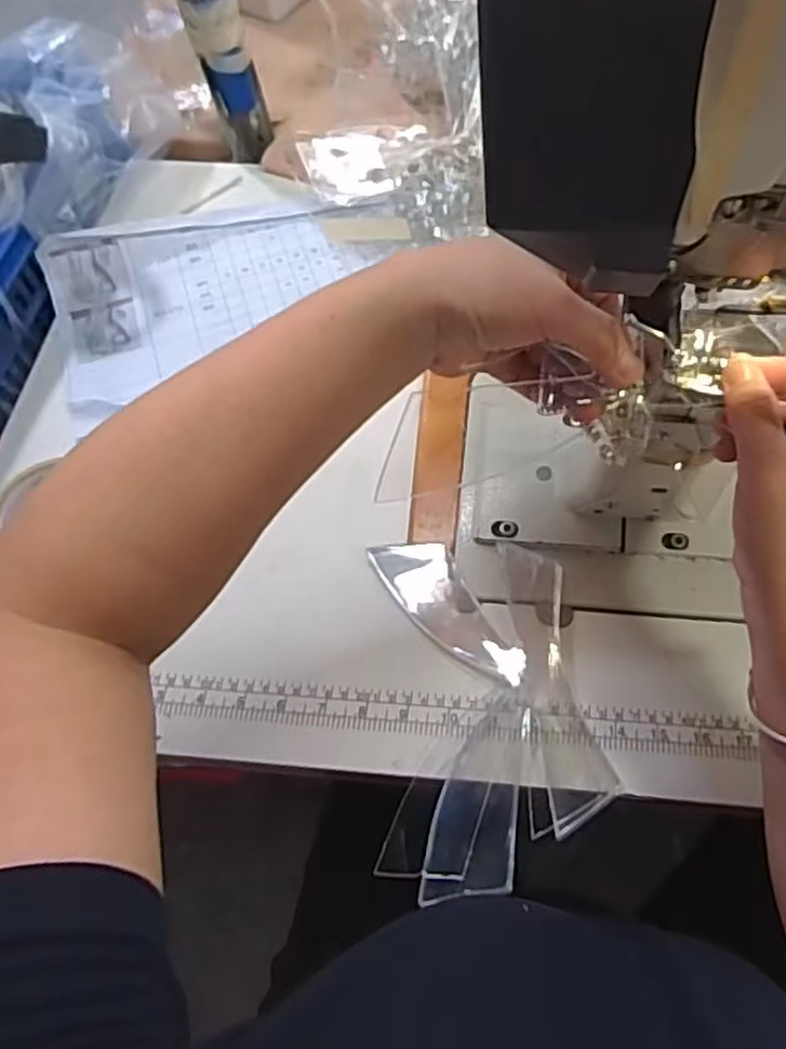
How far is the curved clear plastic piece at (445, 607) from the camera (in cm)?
49.1
